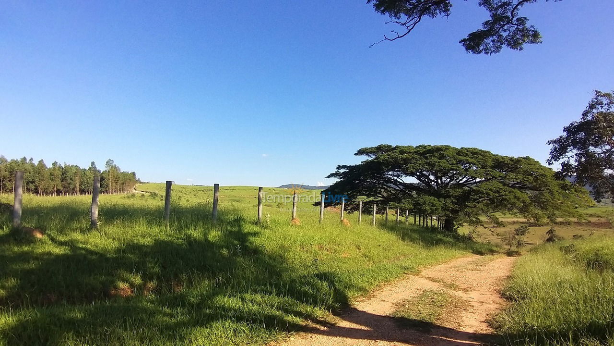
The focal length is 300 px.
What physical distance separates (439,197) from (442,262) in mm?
11065

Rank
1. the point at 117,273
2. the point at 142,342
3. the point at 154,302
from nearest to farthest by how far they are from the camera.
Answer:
the point at 142,342 < the point at 154,302 < the point at 117,273

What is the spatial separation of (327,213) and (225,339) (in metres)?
15.8

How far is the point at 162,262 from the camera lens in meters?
6.25

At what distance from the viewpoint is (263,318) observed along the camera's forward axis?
4023 mm

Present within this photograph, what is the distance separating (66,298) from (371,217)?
17735mm

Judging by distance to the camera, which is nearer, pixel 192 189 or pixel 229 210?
pixel 229 210

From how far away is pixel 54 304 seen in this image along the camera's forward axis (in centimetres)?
451

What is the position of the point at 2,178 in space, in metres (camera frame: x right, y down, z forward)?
(-44.52, 0.74, 43.47)

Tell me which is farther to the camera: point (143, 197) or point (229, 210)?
point (143, 197)

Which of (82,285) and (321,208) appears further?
(321,208)

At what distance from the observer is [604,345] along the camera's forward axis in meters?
2.92

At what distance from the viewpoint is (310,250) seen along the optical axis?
881 cm

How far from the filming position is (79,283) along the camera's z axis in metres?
5.11

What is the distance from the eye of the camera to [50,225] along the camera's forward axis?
6664 mm

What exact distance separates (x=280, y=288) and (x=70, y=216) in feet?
20.7

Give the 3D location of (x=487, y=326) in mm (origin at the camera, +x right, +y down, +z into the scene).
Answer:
(2641, 2241, 4352)

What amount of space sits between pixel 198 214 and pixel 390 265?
6027mm

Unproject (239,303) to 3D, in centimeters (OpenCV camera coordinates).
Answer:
(-101, 193, 442)

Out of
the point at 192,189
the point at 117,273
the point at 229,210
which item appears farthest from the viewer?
the point at 192,189

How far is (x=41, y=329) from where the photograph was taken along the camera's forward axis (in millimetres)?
3299

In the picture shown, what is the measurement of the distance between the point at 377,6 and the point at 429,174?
18.5 meters

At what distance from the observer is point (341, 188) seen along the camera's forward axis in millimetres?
24922
